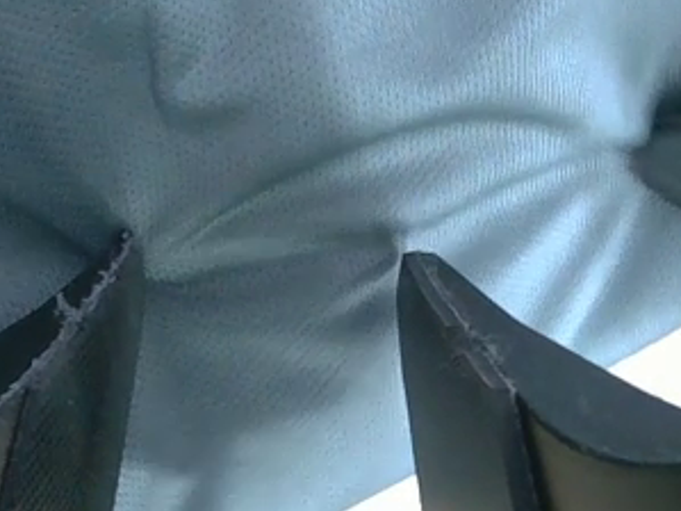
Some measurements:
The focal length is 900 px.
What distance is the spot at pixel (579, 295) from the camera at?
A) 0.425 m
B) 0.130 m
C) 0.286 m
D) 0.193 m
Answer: D
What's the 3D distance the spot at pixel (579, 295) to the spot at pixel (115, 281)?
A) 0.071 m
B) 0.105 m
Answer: B
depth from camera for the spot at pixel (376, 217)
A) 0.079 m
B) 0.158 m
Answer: B
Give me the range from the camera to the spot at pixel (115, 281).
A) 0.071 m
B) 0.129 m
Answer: B
